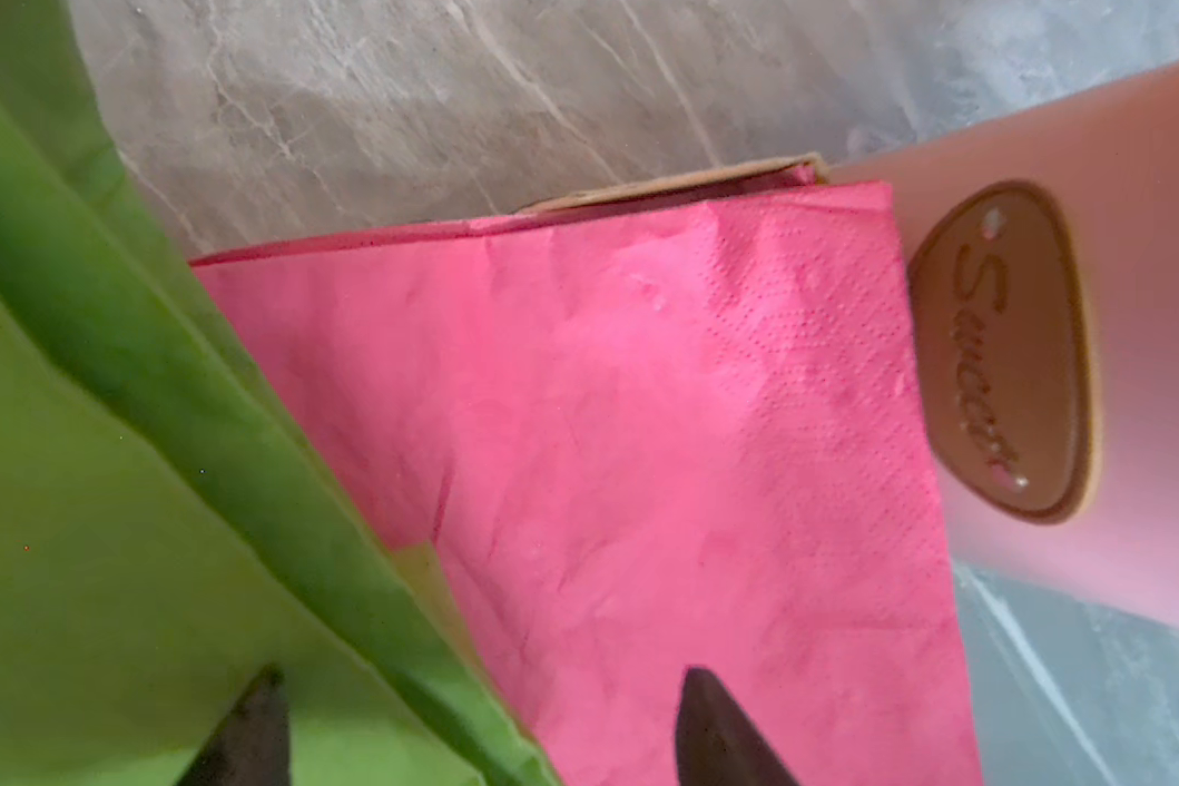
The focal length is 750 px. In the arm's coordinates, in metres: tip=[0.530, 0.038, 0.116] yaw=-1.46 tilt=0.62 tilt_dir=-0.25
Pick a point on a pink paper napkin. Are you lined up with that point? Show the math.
Pink paper napkin: pixel (619, 403)
Spot straight below the gripper: (380, 547)
Offset right in the picture: about 0.042 m
Offset up in the picture: about 0.035 m
Picture right, in the arm's axes = (cos(yaw), sin(yaw)) = (cos(-1.46), sin(-1.46)) = (0.111, -0.994)
Picture up, in the arm's axes = (-sin(yaw), cos(yaw)) = (0.994, 0.111)
Move = offset right * picture right + offset up * picture up = 0.042 * (0.111, -0.994) + 0.035 * (0.994, 0.111) = (0.039, -0.038) m
New position = tip + move = (0.530, 0.038) + (0.039, -0.038) = (0.569, 0.000) m
Distance to move = sqrt(0.039^2 + (-0.038)^2) = 0.054 m
Lined up (within 0.02 m)? 0.054 >= 0.02, so no
